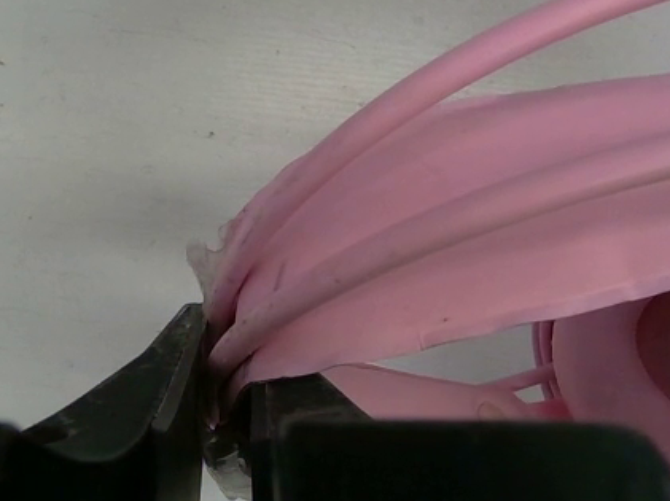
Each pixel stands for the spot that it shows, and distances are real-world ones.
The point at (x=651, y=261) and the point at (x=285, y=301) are 2.1 in apart.
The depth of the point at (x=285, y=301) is 4.0 in.
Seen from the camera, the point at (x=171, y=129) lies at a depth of 10.5 in.
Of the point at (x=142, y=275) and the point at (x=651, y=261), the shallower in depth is the point at (x=651, y=261).
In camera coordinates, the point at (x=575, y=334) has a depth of 8.3 in.
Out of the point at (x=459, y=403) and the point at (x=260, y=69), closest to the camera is the point at (x=459, y=403).
